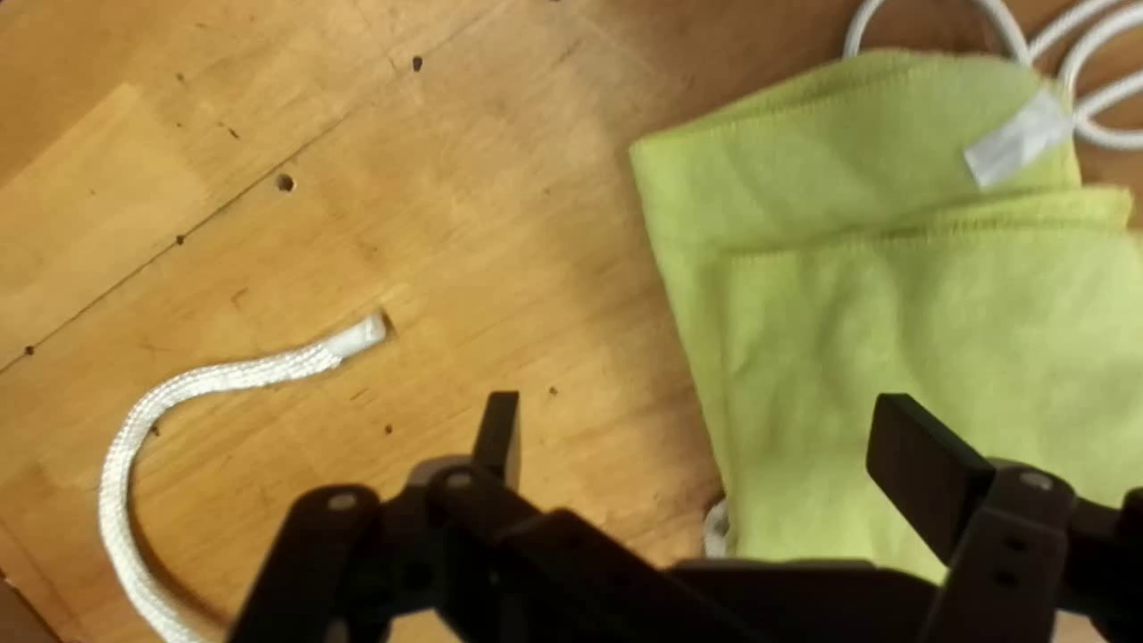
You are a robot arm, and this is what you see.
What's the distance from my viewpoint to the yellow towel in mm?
263 mm
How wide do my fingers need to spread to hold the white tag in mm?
17 mm
